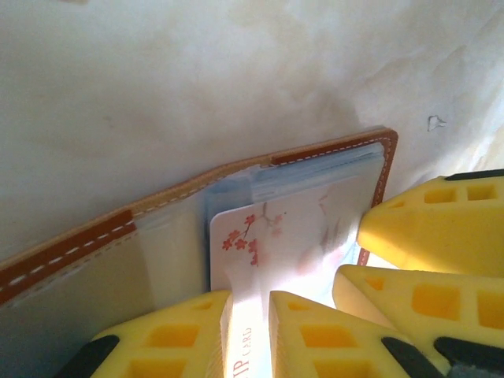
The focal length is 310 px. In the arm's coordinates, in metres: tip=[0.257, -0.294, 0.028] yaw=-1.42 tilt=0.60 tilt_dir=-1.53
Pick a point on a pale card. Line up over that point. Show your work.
Pale card: pixel (291, 236)
Going straight down, the gripper lands at: (241, 295)
Offset right in the image ~ 0.019 m
Offset up in the image ~ 0.014 m
Image right, in the arm's axes = (cos(yaw), sin(yaw)) = (cos(-1.42), sin(-1.42)) = (0.150, -0.989)
Image up, in the arm's axes = (-sin(yaw), cos(yaw)) = (0.989, 0.150)
Move = offset right * image right + offset up * image up = 0.019 * (0.150, -0.989) + 0.014 * (0.989, 0.150) = (0.017, -0.017) m
Target = tip + move = (0.257, -0.294) + (0.017, -0.017) = (0.274, -0.311) m
Distance to move = sqrt(0.017**2 + (-0.017)**2) = 0.024 m
Lined up already (within 0.02 m)? 0.024 >= 0.02, so no
